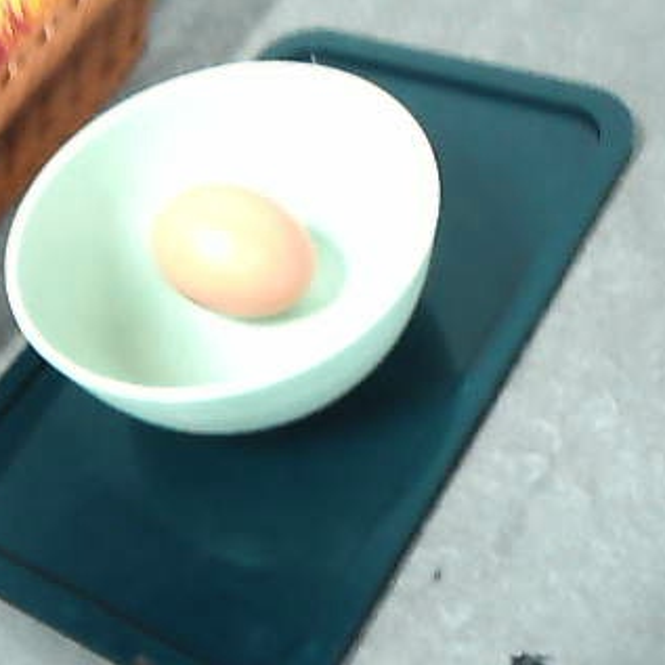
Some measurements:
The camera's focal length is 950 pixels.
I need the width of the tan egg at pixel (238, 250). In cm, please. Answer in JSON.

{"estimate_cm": 5.6}

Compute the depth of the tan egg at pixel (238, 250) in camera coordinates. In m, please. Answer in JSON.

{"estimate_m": 0.304}

